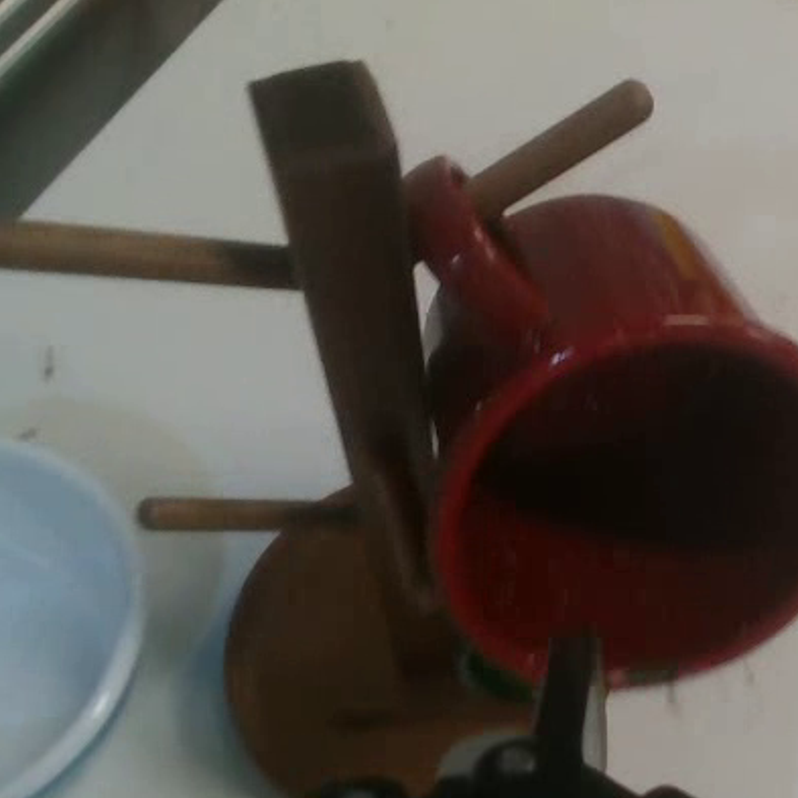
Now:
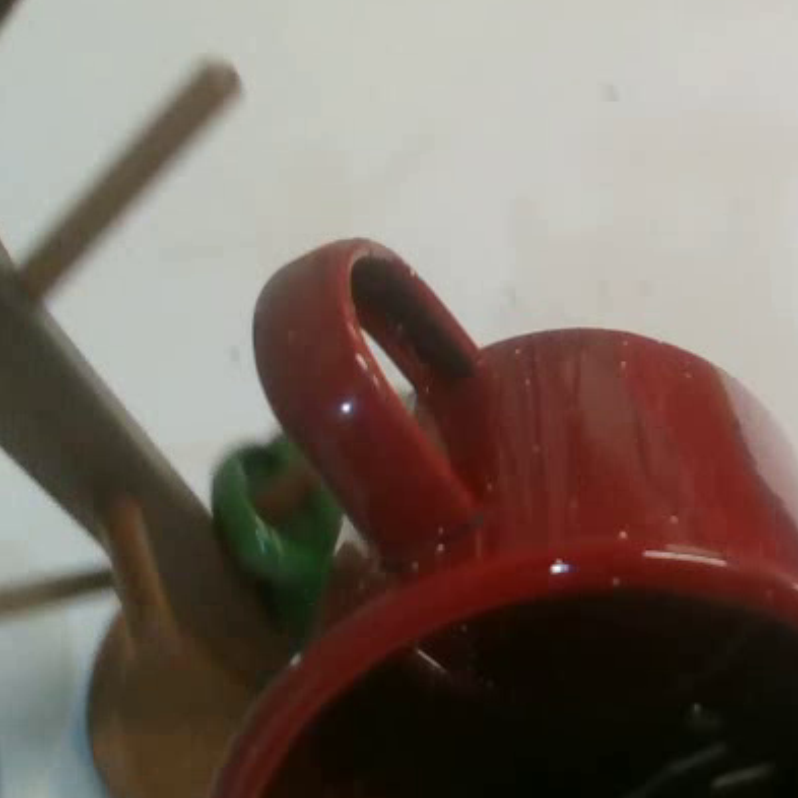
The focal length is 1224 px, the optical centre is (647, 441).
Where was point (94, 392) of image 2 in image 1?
[421, 352]
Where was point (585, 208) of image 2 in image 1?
[782, 264]
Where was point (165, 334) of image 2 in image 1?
hidden
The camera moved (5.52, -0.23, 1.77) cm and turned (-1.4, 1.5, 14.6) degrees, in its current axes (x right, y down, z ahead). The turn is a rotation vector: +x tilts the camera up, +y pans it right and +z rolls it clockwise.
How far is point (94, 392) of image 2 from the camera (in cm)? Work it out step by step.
Match in image 1: (421, 352)
Lens distortion: small
Without the rotation = (421, 352) rotated by (1.4, -1.5, -14.6) degrees = (369, 386)
Shift in x = 369 - 94 = 275 px
Pixels from centre = 369 - 647 = -278 px
Depth = (focal length * move right - pixels from centre * move ahead) / shift = (1224 * 5.52 - (-278) * 1.77) / 275 = (6756.48 - (-492.06)) / 275 = 7248.54 / 275 = 26.4 cm
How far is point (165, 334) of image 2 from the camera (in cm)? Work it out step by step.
Match in image 1: hidden, so can't triangulate
Depth: about 56.4 cm
